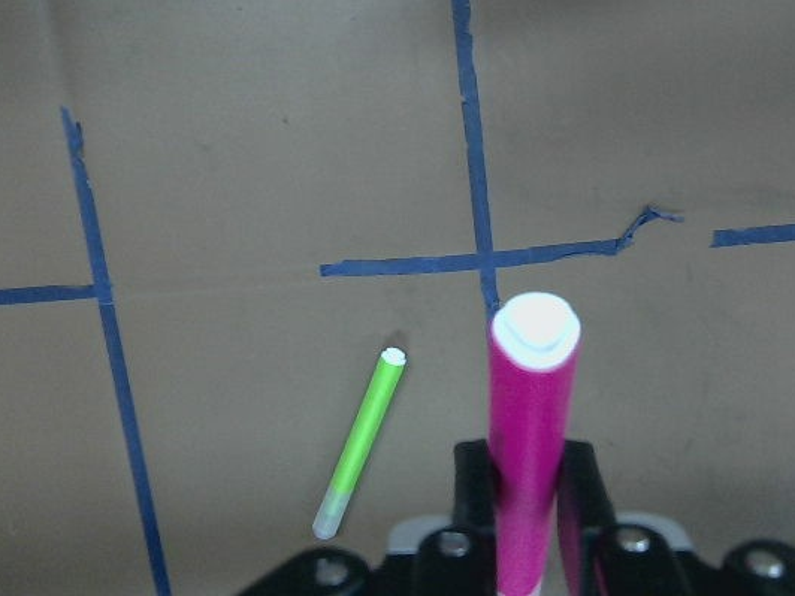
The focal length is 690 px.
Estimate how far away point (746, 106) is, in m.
0.397
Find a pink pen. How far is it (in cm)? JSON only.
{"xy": [534, 333], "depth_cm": 12.1}
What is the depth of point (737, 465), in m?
0.434
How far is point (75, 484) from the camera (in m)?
0.455
